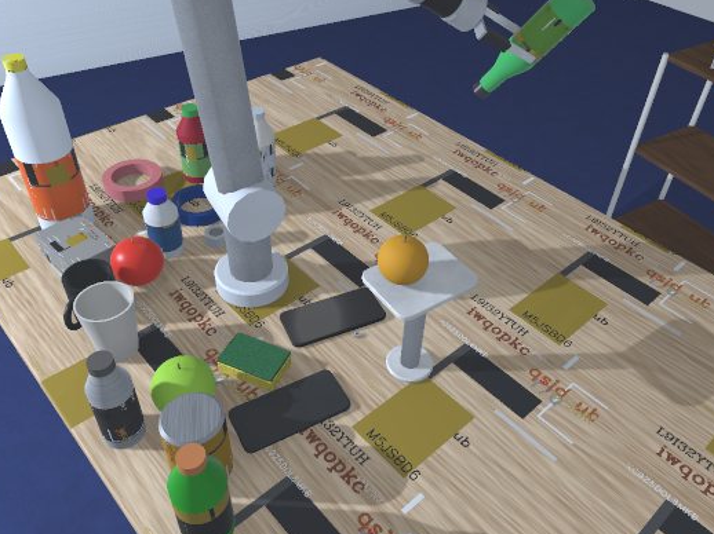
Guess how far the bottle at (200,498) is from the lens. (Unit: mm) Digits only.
681

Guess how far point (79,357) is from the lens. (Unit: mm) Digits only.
954

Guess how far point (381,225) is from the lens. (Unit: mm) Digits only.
1199

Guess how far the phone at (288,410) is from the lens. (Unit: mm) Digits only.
885

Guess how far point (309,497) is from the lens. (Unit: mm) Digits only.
803

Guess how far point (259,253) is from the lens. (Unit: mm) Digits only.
996

